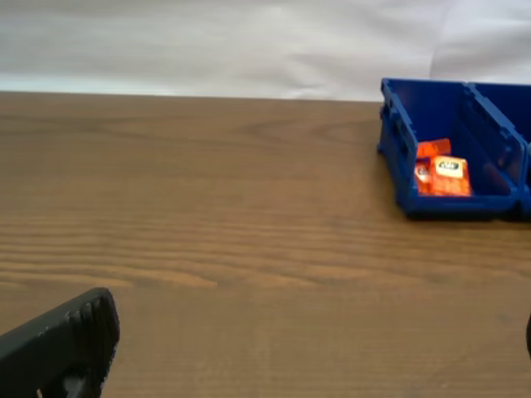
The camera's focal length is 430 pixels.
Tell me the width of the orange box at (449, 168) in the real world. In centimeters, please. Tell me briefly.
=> Best guess: 3.5 centimetres.
